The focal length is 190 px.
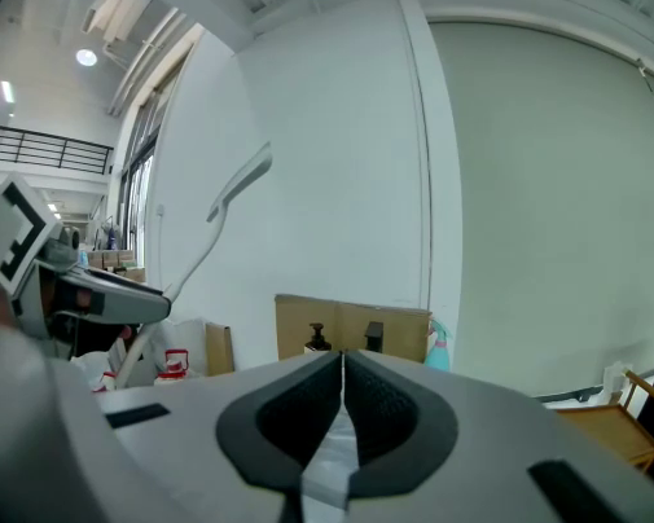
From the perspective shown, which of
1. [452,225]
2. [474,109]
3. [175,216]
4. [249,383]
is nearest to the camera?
[249,383]

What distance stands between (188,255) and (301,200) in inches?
35.88

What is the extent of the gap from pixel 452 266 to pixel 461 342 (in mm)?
369

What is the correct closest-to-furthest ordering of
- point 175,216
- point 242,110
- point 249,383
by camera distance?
1. point 249,383
2. point 242,110
3. point 175,216

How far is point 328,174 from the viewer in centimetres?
70.4

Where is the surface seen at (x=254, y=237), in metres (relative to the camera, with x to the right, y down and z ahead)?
(-0.331, -0.107, 0.874)

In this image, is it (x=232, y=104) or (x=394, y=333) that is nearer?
(x=394, y=333)

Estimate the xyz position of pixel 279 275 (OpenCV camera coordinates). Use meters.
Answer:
(-0.201, 0.057, 0.819)

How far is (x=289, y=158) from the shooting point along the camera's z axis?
779 millimetres

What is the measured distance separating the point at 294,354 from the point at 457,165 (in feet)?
3.00

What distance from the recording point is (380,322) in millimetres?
551

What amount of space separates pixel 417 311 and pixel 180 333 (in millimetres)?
1169

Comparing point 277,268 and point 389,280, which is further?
point 277,268

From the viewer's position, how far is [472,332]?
643 millimetres

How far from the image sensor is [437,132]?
503mm

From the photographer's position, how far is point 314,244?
740 millimetres

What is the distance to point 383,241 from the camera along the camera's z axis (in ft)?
2.05

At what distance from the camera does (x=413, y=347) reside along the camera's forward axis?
55.8 cm

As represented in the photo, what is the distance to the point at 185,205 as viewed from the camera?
1169mm

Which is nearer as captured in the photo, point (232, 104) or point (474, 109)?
point (474, 109)

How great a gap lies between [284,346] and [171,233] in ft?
4.01

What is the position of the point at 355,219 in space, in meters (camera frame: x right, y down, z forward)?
(0.098, -0.147, 0.666)

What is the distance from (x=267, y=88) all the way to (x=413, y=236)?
3.517 feet
